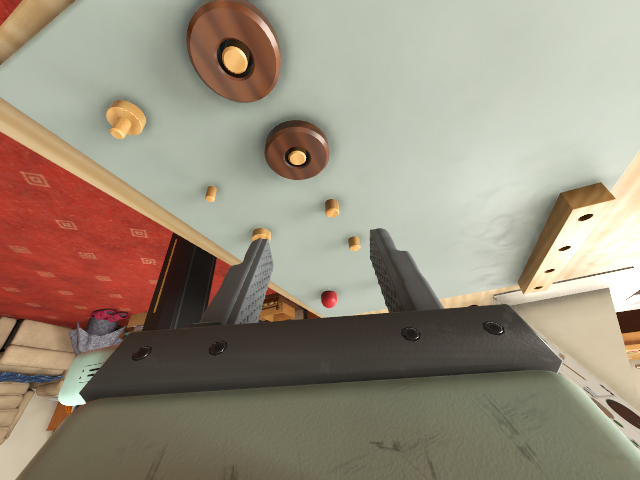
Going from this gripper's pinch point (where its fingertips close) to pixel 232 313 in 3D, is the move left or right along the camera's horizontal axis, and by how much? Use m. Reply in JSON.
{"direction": "left", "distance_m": 0.034}

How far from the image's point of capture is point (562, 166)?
21.2cm

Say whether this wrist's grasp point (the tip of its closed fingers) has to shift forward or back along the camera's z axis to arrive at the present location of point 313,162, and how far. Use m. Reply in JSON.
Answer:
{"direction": "forward", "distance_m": 0.019}

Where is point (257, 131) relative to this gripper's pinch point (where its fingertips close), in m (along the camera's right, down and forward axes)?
(-0.041, -0.076, 0.010)

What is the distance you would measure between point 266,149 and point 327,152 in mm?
40

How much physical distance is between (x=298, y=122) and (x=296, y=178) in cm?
4.1

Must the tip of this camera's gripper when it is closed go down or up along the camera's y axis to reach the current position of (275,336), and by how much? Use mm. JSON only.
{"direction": "down", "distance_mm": 21}

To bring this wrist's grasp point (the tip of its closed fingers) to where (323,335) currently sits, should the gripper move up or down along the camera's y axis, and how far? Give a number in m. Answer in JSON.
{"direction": "down", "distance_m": 0.020}

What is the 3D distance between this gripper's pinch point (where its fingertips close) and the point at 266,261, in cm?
3.4

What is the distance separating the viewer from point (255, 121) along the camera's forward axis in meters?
0.17

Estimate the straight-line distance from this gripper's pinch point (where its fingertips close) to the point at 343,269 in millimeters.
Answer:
186

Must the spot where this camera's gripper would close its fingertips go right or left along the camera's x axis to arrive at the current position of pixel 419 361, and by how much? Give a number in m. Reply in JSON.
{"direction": "right", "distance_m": 0.023}

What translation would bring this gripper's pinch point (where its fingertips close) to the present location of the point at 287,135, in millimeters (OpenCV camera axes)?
(-20, -70, 1)

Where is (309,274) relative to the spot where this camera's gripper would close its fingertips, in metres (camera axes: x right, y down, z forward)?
(-0.014, 0.041, 0.187)

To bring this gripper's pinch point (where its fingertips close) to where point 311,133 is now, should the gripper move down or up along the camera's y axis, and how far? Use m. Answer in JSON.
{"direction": "up", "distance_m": 0.071}

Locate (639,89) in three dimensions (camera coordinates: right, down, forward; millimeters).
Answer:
(196, -92, 162)

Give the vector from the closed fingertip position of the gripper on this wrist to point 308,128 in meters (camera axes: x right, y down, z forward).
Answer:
(-0.007, -0.074, 0.000)

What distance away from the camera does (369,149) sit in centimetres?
18.9

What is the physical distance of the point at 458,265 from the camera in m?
0.35

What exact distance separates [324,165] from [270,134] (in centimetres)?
4.1
